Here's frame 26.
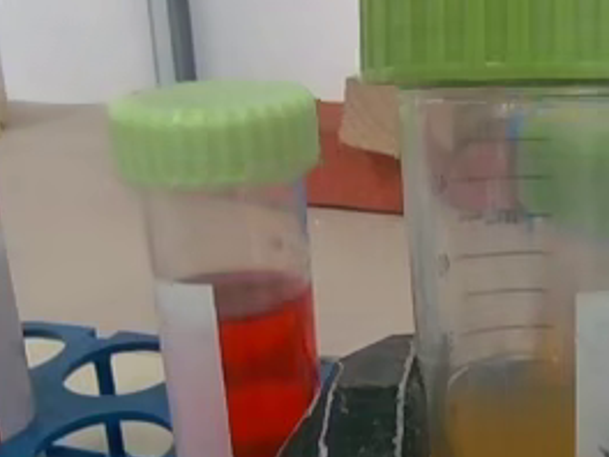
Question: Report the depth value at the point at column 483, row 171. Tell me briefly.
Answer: Somewhere near 7.5 cm.

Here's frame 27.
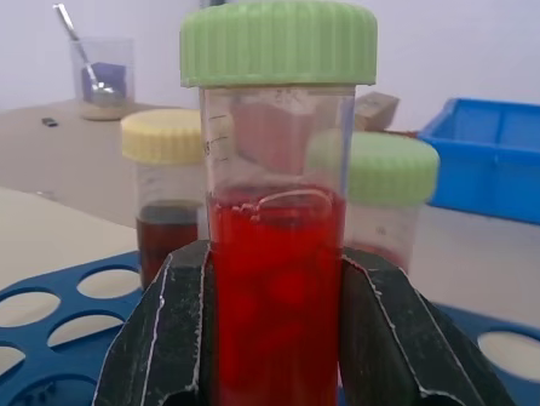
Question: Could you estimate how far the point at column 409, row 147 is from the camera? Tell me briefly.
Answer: Roughly 13.5 cm.

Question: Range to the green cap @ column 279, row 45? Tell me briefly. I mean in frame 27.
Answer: Approximately 7.0 cm.

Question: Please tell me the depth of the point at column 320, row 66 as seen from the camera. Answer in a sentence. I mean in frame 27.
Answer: I'd say 7.1 cm.

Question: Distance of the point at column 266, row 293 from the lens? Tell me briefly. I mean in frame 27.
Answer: Estimated at 8.2 cm.

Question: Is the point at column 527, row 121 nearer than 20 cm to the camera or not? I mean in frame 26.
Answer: yep

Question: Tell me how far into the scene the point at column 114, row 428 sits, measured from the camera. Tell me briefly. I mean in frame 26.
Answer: 20.3 cm.

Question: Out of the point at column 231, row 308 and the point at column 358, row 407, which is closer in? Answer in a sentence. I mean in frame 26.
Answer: The point at column 358, row 407 is nearer.

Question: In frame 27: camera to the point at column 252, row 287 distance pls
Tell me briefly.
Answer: Approximately 8.2 cm.

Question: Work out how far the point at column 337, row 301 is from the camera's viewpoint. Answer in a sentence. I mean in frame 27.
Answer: Its depth is about 8.9 cm.

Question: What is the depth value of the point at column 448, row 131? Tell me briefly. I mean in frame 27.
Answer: 51.7 cm or so.

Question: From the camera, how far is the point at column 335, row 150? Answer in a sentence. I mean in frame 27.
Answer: It's 8.1 cm away.

